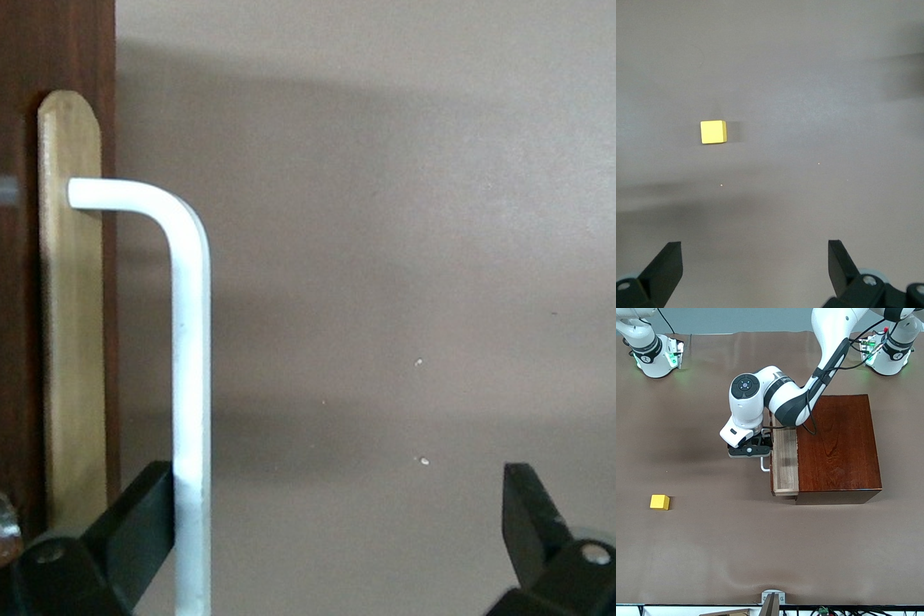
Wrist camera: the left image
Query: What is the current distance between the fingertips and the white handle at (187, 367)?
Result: The fingertips are 6.5 cm from the white handle at (187, 367).
